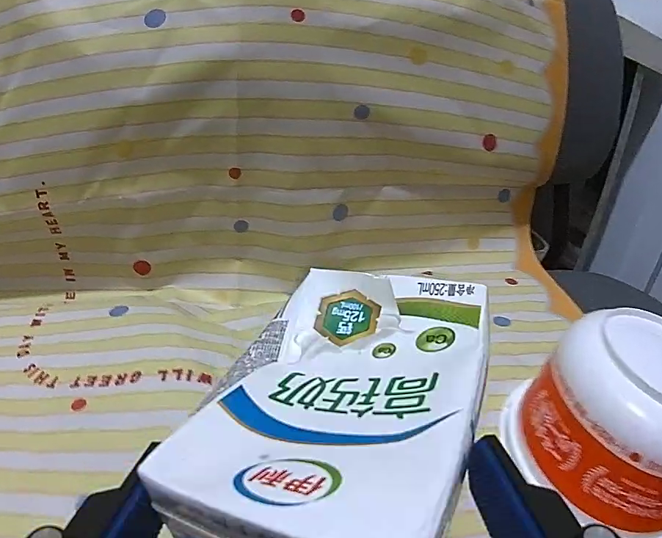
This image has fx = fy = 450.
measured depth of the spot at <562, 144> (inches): 15.2
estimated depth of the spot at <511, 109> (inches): 14.0
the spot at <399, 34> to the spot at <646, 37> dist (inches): 16.1
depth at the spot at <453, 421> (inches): 4.0
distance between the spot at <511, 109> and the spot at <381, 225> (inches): 6.2
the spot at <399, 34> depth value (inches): 11.9
